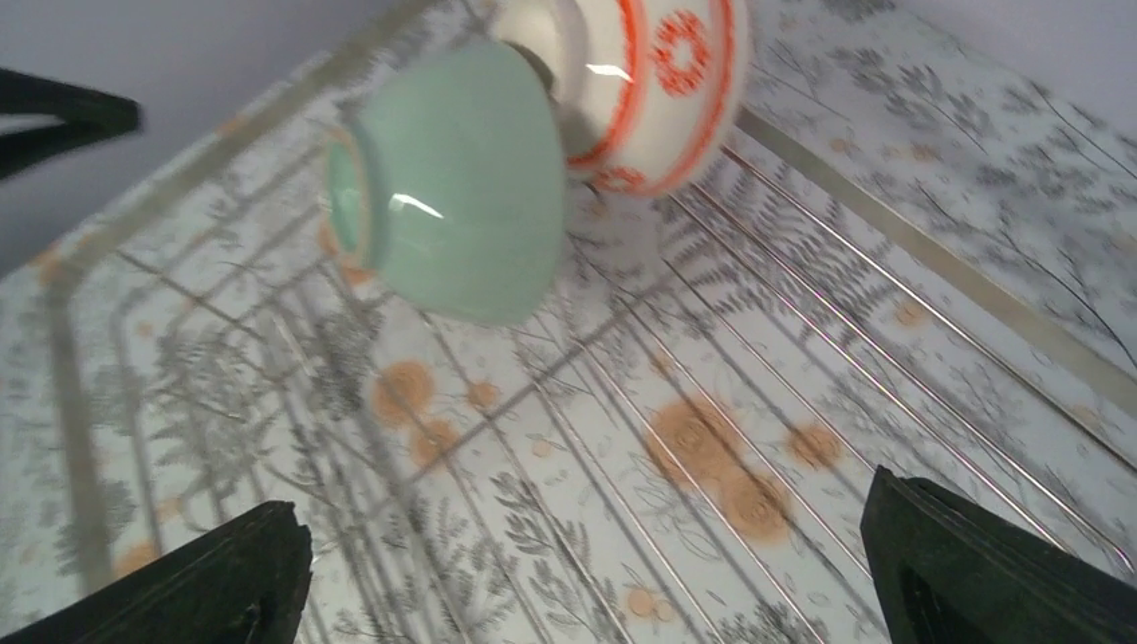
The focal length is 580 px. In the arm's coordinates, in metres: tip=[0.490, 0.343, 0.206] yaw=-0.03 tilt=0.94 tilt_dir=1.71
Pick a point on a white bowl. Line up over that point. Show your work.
White bowl: pixel (641, 61)
Spot straight below the gripper: (685, 592)
Gap right in the image ≈ 0.013 m, after correcting for the viewing angle (in raw pixels, the point is left of the landing spot)
Gap up in the image ≈ 0.161 m
Image right, in the arm's axes = (cos(yaw), sin(yaw)) = (cos(-0.03), sin(-0.03)) = (1.000, -0.030)
Image up, in the arm's axes = (-sin(yaw), cos(yaw)) = (0.030, 1.000)
Move = gap right · image right + gap up · image up = 0.013 · (1.000, -0.030) + 0.161 · (0.030, 1.000) = (0.018, 0.161) m
New position = tip + move = (0.490, 0.343) + (0.018, 0.161) = (0.508, 0.504) m
Length of the move = √(0.018² + 0.161²) = 0.162 m
Lined up already (within 0.02 m)? 0.162 ≥ 0.02, so no
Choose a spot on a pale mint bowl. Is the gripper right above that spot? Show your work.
Pale mint bowl: pixel (444, 161)
Spot straight below the gripper: (685, 592)
Gap right in the image ≈ -0.057 m
Gap up in the image ≈ 0.128 m
Image right, in the arm's axes = (cos(yaw), sin(yaw)) = (cos(-0.03), sin(-0.03)) = (1.000, -0.030)
Image up, in the arm's axes = (-sin(yaw), cos(yaw)) = (0.030, 1.000)
Move = gap right · image right + gap up · image up = -0.057 · (1.000, -0.030) + 0.128 · (0.030, 1.000) = (-0.053, 0.130) m
New position = tip + move = (0.490, 0.343) + (-0.053, 0.130) = (0.437, 0.473) m
Length of the move = √((-0.053)² + 0.130²) = 0.140 m
Lined up (within 0.02 m)? 0.140 ≥ 0.02, so no
